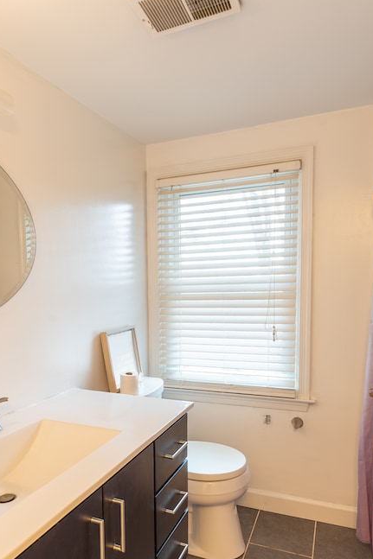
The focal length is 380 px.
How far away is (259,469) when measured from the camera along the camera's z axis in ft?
7.33

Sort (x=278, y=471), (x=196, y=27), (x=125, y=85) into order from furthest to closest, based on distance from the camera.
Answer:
1. (x=278, y=471)
2. (x=125, y=85)
3. (x=196, y=27)

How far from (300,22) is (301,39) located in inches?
3.9

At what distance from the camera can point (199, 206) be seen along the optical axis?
2.44 m

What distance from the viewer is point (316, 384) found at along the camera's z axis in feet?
7.03

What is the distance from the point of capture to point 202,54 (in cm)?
163

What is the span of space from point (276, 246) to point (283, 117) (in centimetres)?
70

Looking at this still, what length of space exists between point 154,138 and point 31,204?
1135mm

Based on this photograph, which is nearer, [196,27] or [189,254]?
[196,27]

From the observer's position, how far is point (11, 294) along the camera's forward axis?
146 cm

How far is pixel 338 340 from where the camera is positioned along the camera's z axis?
6.93 ft

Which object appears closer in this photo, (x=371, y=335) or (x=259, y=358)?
(x=371, y=335)

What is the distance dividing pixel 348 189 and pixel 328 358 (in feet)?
3.05

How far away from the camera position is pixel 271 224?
7.51 ft

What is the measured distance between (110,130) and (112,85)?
1.23 ft

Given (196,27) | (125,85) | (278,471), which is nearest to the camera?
(196,27)

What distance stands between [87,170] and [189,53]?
706mm

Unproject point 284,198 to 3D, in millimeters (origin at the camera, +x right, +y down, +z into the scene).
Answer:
(561, -453, 2275)

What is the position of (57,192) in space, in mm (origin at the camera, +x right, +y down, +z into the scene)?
(-580, -382, 1741)

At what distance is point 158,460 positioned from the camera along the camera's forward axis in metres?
1.33

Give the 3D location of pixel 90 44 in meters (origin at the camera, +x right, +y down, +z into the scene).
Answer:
(-0.37, -0.88, 1.54)

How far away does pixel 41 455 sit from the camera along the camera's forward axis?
4.24 feet

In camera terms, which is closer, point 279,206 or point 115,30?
point 115,30
